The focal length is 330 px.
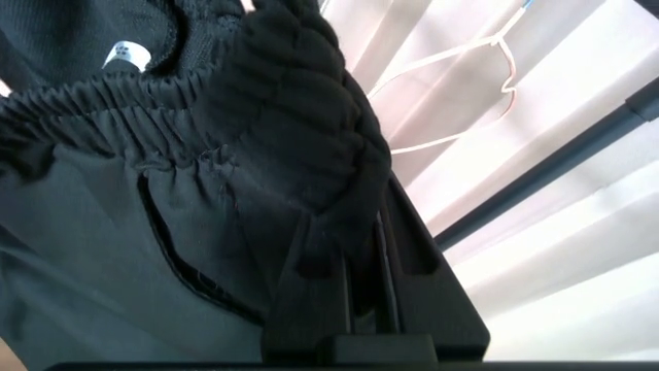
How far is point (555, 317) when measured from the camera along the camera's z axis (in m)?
0.792

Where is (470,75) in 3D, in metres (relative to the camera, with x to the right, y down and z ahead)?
(0.291, -0.227, 0.674)

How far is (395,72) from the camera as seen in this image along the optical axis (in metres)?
0.749

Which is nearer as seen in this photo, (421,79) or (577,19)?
(577,19)

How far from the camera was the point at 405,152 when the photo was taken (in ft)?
2.702

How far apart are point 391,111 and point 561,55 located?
0.346 meters

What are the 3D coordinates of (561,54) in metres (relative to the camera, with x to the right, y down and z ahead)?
(0.404, -0.229, 0.562)

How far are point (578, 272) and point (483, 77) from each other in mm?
474

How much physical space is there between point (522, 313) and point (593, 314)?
0.148 m

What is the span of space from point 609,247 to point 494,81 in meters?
0.408

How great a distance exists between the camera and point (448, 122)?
0.738 meters

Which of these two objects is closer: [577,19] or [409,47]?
[577,19]

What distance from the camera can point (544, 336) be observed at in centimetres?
83.5

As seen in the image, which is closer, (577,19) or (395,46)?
(577,19)

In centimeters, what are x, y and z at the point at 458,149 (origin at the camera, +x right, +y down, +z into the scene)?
(29.6, -8.2, 74.6)

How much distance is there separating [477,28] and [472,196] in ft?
1.202

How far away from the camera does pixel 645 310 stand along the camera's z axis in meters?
0.676

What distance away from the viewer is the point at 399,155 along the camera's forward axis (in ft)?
2.719

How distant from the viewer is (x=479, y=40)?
63.5cm

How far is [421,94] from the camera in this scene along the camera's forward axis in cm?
74.3

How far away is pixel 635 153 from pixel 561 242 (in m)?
0.230
